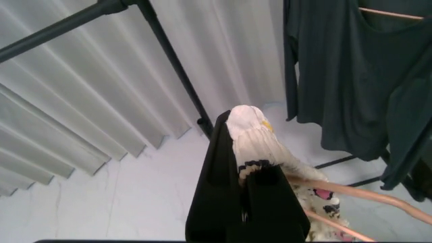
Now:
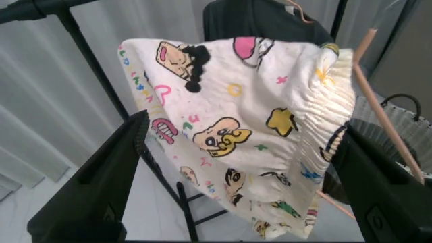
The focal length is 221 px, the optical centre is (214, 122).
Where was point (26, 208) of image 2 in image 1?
[115, 178]
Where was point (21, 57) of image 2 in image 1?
[108, 48]
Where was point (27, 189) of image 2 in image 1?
[115, 161]
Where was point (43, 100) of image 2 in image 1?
[125, 85]
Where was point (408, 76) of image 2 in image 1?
out of view
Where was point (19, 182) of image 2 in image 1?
[110, 156]
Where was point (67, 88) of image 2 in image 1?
[144, 74]
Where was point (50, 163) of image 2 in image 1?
[131, 141]
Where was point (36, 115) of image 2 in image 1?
[120, 99]
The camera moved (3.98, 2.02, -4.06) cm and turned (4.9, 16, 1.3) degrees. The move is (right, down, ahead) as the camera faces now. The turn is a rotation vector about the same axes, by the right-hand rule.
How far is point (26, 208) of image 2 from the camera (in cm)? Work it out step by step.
In image 1: (115, 178)
Lens distortion: small
Without the rotation = (115, 178) rotated by (-4.9, -16, -1.3) degrees = (25, 216)
Parallax in y = 216 - 208 = 8 px, too small to triangulate
Estimated depth ≈ 137.7 cm
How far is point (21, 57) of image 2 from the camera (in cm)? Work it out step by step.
In image 1: (108, 48)
Lens distortion: small
Without the rotation = (108, 48) rotated by (-4.9, -16, -1.3) degrees = (20, 59)
Parallax in y = 59 - 57 = 2 px, too small to triangulate
Estimated depth ≈ 95.8 cm
